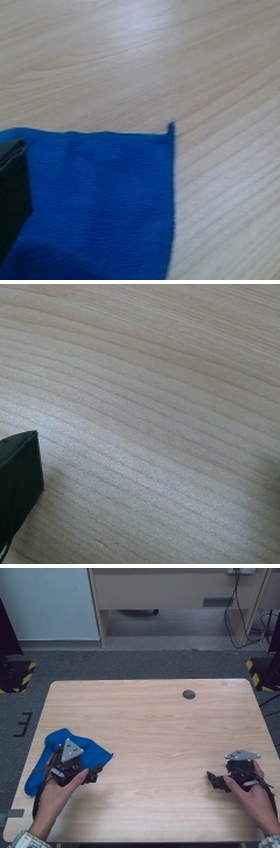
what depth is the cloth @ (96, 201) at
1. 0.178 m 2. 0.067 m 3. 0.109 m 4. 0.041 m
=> 1
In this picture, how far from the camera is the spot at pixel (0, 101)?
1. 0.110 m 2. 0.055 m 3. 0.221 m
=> 3
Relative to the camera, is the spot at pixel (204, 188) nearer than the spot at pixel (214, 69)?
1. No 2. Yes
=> 2
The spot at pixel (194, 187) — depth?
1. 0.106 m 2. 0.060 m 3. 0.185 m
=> 3
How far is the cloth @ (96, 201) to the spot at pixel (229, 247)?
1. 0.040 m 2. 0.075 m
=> 2
